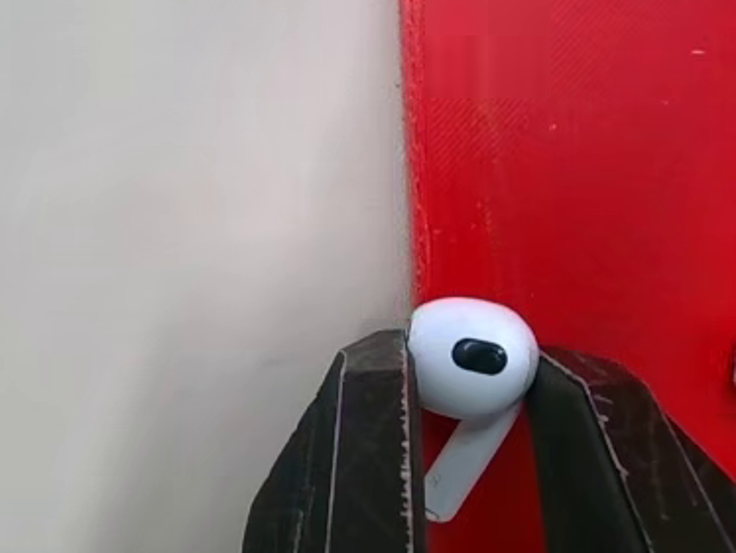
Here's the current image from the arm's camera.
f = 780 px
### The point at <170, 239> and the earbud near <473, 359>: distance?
4.4 centimeters

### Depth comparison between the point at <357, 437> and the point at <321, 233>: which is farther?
The point at <321, 233>

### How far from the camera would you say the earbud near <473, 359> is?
9.0 centimeters

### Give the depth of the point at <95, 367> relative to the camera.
10.5 centimeters

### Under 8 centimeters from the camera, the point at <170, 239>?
No

